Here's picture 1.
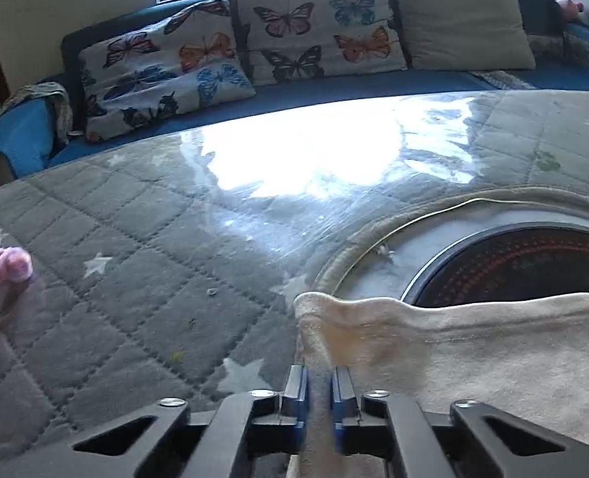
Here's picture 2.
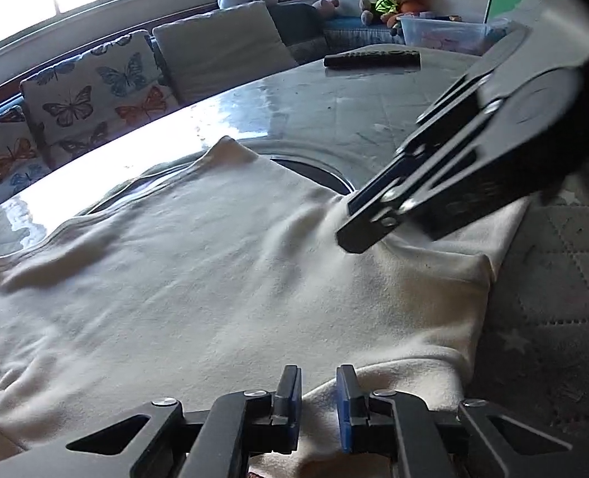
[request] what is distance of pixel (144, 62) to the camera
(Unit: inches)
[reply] Around 60.2in.
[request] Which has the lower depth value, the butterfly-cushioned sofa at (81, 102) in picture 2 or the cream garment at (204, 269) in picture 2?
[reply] The cream garment, it seems.
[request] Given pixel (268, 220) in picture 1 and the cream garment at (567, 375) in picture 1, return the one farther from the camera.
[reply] pixel (268, 220) in picture 1
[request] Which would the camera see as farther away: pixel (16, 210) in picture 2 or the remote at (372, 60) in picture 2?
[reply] The remote at (372, 60) in picture 2, by depth.
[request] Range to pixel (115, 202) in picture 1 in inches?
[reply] Maybe 11.6in.
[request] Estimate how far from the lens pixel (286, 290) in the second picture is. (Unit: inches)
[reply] Estimated at 8.8in.
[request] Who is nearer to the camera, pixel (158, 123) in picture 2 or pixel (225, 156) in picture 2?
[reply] Pixel (225, 156) in picture 2 is closest.
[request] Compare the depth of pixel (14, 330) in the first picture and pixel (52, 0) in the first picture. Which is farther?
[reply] Pixel (52, 0) in the first picture lies farther out.
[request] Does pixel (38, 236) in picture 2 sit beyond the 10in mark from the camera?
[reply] Yes.
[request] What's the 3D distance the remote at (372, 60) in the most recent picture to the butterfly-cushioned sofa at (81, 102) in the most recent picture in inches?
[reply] The distance is about 50.9in.
